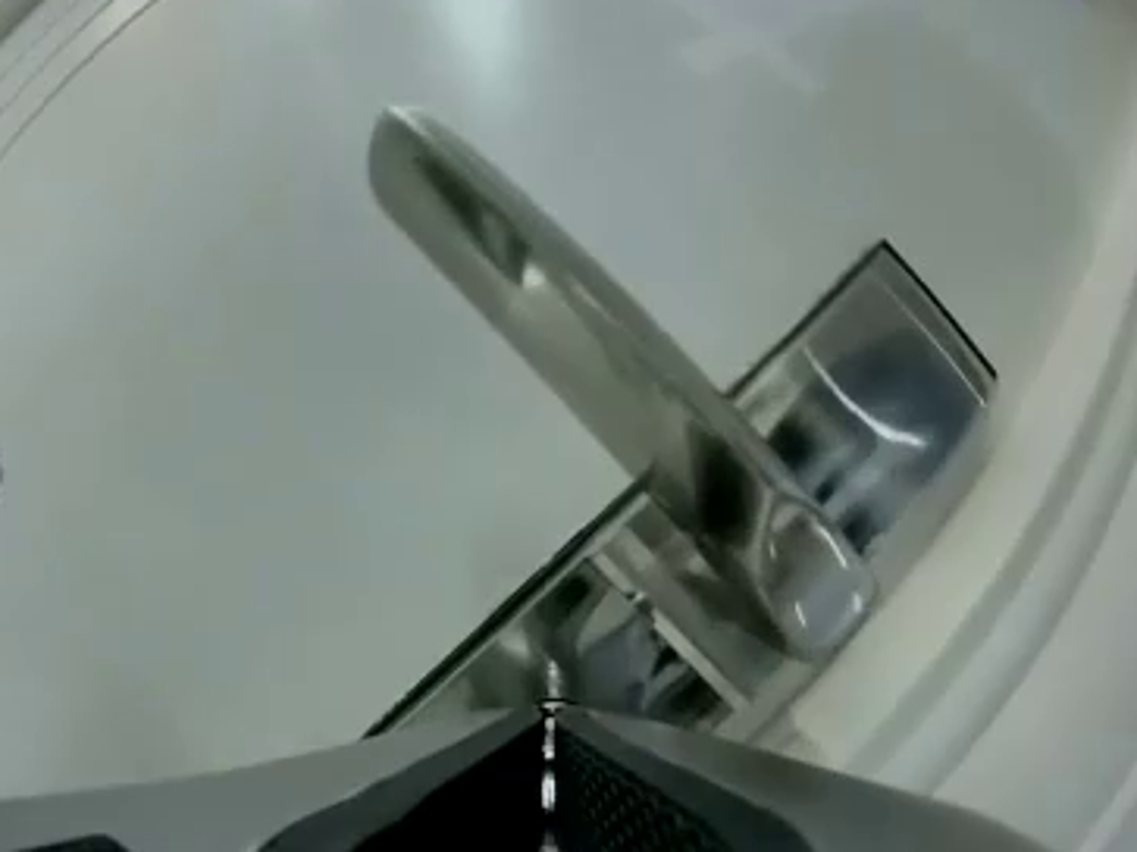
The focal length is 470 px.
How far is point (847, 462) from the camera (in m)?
0.128
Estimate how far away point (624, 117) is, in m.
0.147
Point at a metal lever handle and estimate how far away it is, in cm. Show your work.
Position in the image: (534, 283)
Edges: (575, 412), (663, 332)
Apparent span = √((663 − 575)² + (412 − 332)²) = 119 px
Actual span ≈ 2.0 cm
Depth = focal length × actual span ÷ apparent span = 470 × 2.0 ÷ 119 = 7.9 cm
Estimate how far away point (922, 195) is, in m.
0.141
